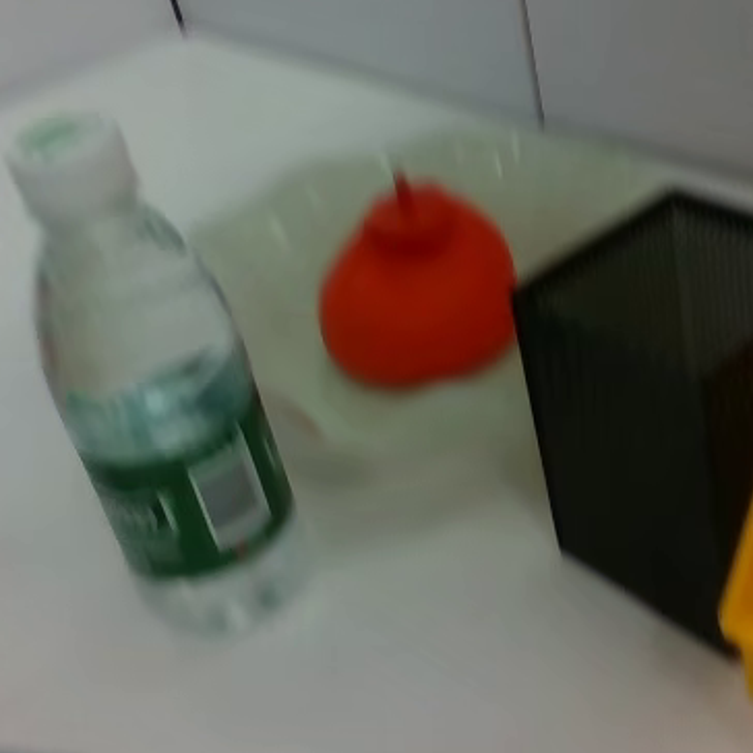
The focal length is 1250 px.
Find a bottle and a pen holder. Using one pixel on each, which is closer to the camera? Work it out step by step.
Bottle: pixel (145, 365), depth ≈ 36.9 cm
Pen holder: pixel (642, 371), depth ≈ 32.6 cm
Compare the depths: 32.6 < 36.9
Answer: pen holder
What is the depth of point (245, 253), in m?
0.56
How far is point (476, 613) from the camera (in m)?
0.40
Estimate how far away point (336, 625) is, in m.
0.41
